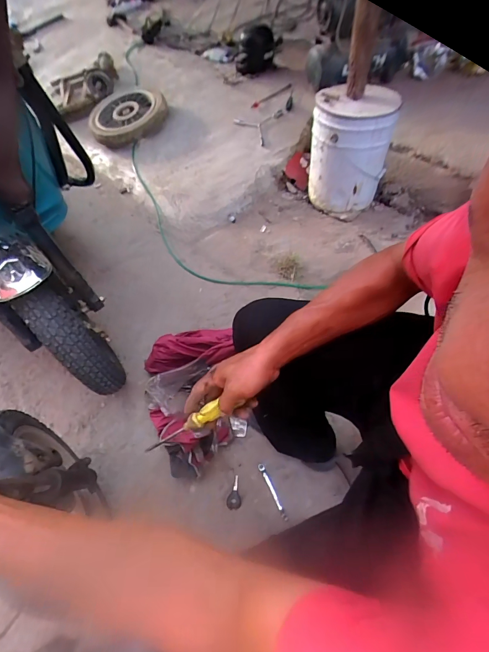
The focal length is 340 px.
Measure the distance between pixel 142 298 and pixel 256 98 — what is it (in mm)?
1185

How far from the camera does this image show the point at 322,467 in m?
0.87

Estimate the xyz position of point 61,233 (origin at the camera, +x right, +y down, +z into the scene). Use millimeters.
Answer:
(-701, -353, 1299)

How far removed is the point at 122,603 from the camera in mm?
278

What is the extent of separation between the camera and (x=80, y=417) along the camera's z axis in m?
0.98

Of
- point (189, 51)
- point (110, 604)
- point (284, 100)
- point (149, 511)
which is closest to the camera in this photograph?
point (110, 604)

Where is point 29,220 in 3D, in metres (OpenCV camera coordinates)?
(-0.475, -0.232, 0.747)

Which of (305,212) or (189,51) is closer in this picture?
(305,212)

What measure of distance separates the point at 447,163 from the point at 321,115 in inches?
21.48

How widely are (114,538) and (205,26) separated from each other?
2.71 m

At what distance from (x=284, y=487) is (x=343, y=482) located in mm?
150

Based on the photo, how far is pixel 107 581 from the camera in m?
0.29

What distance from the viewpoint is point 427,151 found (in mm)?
1366

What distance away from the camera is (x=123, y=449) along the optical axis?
0.92 m

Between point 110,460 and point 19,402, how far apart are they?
14.66 inches

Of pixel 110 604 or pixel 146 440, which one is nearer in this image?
pixel 110 604

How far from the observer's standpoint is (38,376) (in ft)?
3.52

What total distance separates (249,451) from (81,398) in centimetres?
52.5

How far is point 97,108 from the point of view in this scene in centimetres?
179.8

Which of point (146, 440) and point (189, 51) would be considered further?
point (189, 51)

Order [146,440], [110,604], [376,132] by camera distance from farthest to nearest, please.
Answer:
[376,132] > [146,440] > [110,604]

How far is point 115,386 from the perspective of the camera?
85.4cm

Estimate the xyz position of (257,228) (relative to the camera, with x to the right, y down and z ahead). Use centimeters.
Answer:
(5.4, -40.9, 141.8)
